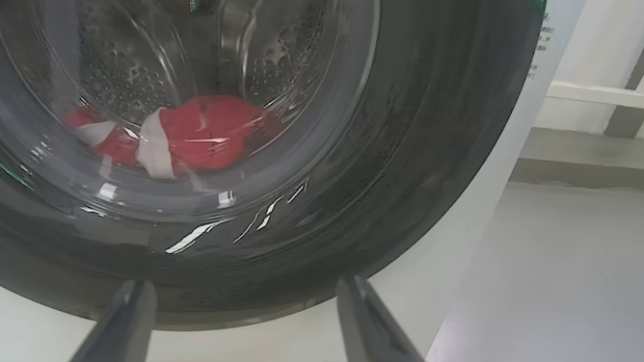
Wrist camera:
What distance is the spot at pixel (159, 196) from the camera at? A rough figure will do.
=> About 41 cm.
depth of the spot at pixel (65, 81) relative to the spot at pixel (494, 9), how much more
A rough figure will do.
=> About 9 cm.
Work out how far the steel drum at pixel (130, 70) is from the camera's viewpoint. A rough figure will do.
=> About 40 cm.
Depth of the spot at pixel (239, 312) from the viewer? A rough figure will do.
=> About 39 cm.
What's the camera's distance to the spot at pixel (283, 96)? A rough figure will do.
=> About 41 cm.
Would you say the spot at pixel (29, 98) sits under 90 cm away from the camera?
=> Yes.
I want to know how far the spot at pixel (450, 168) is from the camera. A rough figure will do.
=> About 35 cm.
